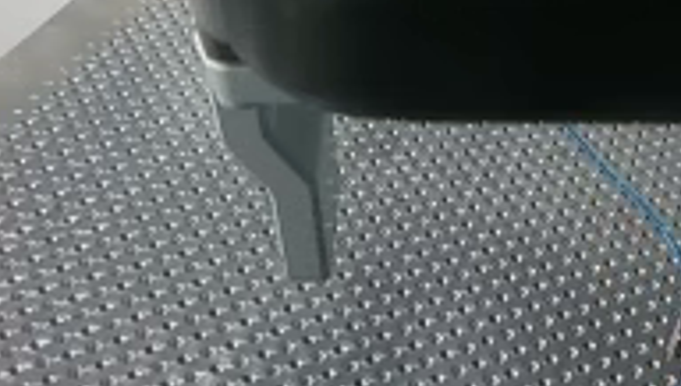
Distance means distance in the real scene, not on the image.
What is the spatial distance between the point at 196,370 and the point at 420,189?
218 millimetres

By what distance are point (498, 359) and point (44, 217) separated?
306 millimetres

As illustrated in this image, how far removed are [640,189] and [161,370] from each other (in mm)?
365

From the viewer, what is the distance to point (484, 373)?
2.054 ft

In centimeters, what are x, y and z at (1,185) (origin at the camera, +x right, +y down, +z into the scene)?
(-22.2, -0.5, 73.9)

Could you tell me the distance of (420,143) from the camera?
799 millimetres

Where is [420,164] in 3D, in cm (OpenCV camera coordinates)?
(5.8, -2.1, 78.1)

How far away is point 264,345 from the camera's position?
0.638 m

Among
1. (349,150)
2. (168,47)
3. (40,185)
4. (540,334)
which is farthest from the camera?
(168,47)

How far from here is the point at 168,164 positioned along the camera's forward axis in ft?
2.505

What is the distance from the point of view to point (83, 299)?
661 millimetres

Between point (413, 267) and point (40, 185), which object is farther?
point (40, 185)

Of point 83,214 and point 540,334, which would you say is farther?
point 83,214

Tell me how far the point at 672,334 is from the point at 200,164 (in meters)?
0.341

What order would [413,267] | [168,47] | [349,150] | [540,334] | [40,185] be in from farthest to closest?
[168,47], [349,150], [40,185], [413,267], [540,334]

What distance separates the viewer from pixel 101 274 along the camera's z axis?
677 millimetres

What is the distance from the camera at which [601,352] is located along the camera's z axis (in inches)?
25.32

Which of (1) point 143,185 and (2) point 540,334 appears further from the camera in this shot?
(1) point 143,185

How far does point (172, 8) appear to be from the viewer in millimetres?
928

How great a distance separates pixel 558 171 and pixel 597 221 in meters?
0.058

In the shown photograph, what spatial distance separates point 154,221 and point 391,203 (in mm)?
159

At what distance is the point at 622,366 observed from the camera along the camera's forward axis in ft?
2.084

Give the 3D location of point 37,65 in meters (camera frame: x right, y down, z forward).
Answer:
(-0.229, -0.097, 0.850)
